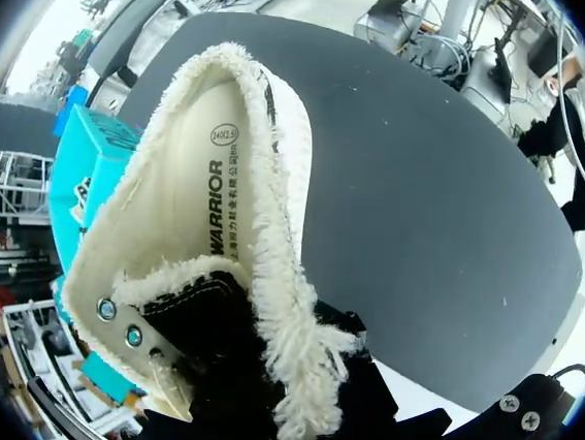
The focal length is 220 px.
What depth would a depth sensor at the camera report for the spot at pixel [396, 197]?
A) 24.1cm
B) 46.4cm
A

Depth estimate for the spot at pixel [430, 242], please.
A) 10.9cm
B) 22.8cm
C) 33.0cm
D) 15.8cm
B

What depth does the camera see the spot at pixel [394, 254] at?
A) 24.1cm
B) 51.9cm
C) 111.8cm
A

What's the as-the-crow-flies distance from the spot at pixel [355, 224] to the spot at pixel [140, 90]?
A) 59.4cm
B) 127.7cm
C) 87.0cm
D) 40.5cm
A

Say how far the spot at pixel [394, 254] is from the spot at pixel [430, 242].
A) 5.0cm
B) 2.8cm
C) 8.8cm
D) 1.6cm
A

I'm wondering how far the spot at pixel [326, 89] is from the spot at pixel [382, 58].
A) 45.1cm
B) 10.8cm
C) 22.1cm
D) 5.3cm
B

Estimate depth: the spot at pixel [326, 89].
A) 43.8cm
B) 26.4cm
B

